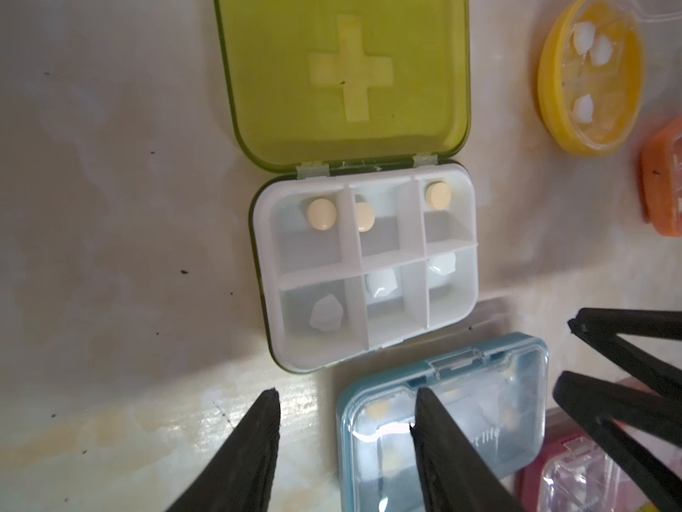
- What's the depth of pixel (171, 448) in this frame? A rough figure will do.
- about 11 cm
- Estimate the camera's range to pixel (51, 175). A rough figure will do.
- about 8 cm
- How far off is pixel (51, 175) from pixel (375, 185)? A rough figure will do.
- about 10 cm
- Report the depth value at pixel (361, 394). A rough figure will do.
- about 12 cm
